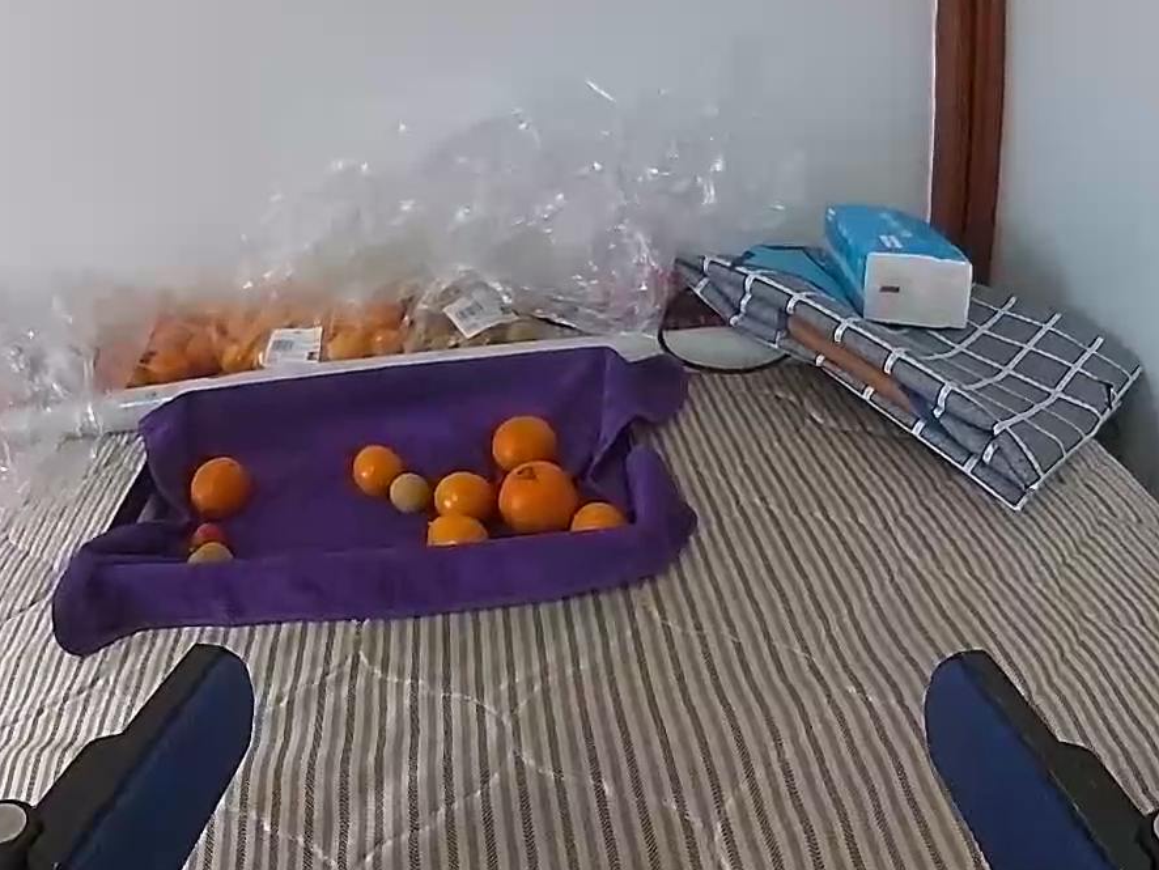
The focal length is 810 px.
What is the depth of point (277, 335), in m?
0.65
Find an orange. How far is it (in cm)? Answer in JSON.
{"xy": [542, 499], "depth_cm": 43.2}
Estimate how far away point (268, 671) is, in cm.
38.0
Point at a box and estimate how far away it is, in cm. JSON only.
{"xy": [904, 274], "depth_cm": 56.2}
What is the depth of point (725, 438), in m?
0.54
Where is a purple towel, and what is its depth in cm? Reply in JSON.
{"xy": [141, 581], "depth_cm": 39.5}
